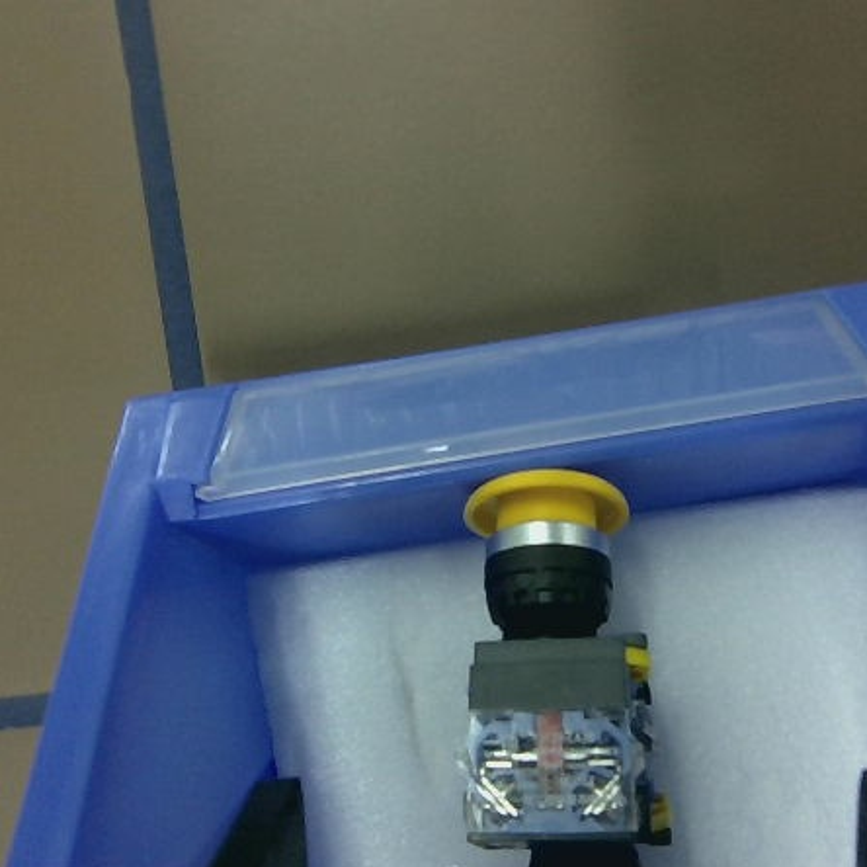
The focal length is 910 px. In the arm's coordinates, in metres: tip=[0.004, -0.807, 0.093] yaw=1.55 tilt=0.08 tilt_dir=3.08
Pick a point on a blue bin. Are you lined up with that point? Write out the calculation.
Blue bin: pixel (81, 764)
Where the gripper would land: (563, 739)
Offset right in the picture ≈ -0.089 m
Offset up in the picture ≈ 0.006 m, after correcting for the viewing angle (in raw pixels, the point is below the landing spot)
Picture right, in the arm's axes = (cos(yaw), sin(yaw)) = (cos(1.55), sin(1.55)) = (0.021, 1.000)
Picture up, in the arm's axes = (-sin(yaw), cos(yaw)) = (-1.000, 0.021)
Move = offset right × picture right + offset up × picture up = -0.089 × (0.021, 1.000) + 0.006 × (-1.000, 0.021) = (-0.008, -0.089) m
Target = tip + move = (0.004, -0.807) + (-0.008, -0.089) = (-0.004, -0.896) m
Length of the move = √((-0.008)² + (-0.089)²) = 0.089 m
Lined up (within 0.02 m)? 0.089 ≥ 0.02, so no
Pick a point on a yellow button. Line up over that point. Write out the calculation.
Yellow button: pixel (551, 653)
Where the gripper would land: (563, 739)
Offset right in the picture ≈ -0.001 m
Offset up in the picture ≈ 0.017 m
Picture right, in the arm's axes = (cos(yaw), sin(yaw)) = (cos(1.55), sin(1.55)) = (0.021, 1.000)
Picture up, in the arm's axes = (-sin(yaw), cos(yaw)) = (-1.000, 0.021)
Move = offset right × picture right + offset up × picture up = -0.001 × (0.021, 1.000) + 0.017 × (-1.000, 0.021) = (-0.017, -0.001) m
Target = tip + move = (0.004, -0.807) + (-0.017, -0.001) = (-0.013, -0.808) m
Length of the move = √((-0.017)² + (-0.001)²) = 0.017 m
Already lined up (within 0.02 m)? 0.017 < 0.02, so yes
